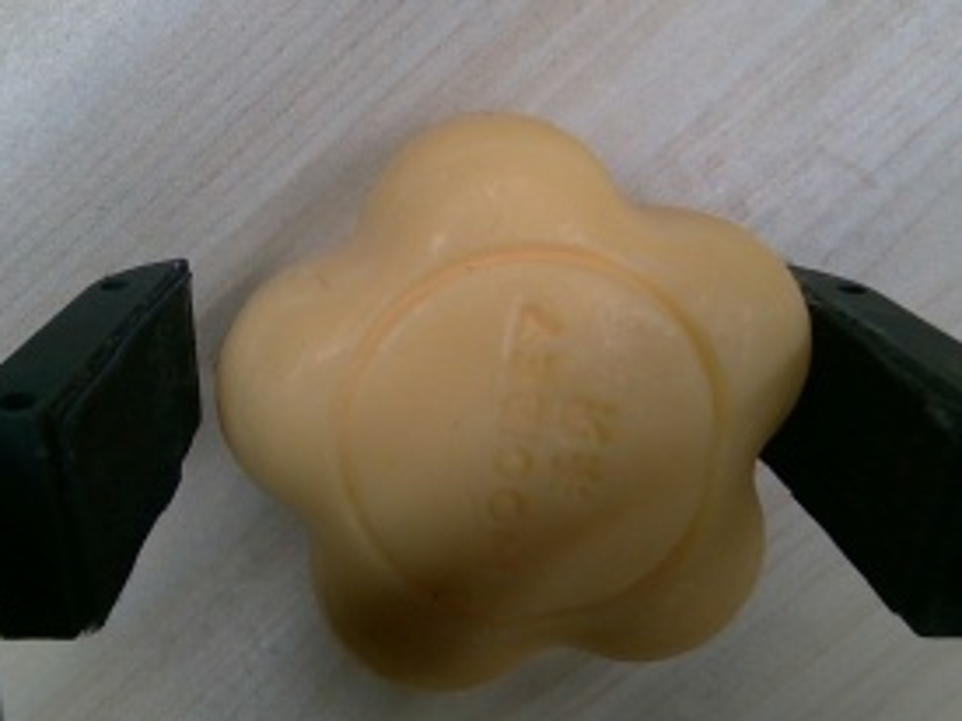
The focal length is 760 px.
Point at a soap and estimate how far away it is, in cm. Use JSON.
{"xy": [512, 376], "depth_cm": 6.8}
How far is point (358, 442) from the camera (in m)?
0.069
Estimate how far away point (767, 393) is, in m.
0.074
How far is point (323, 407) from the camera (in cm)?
6.9
